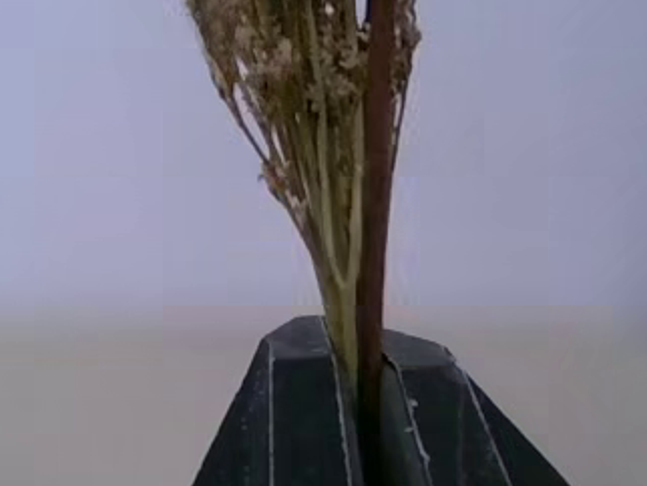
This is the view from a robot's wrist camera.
Can you see the stems? Write 1 for yes and 0 for no.
1

depth from camera for pixel column 350, row 322
Roughly is fine. Tell me briefly.
Looks like 3 inches.

How far from the camera would you say pixel column 451, row 470 is? Roughly is fine. Tell me briefly.
Estimated at 3 inches.

